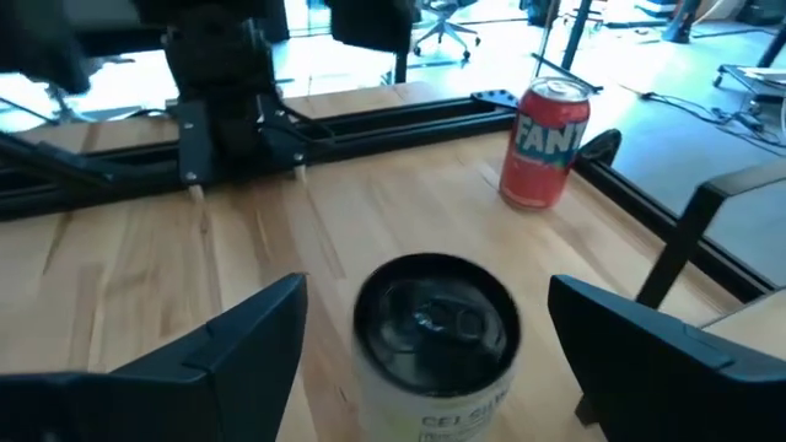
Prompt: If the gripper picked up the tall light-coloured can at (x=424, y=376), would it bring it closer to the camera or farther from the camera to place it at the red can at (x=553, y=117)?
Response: Farther

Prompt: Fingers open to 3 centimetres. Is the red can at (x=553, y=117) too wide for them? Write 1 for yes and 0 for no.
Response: 1

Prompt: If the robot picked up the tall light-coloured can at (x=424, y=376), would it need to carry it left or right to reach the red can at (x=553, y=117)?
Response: Right

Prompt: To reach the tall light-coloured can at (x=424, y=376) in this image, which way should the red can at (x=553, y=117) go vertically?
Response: Down

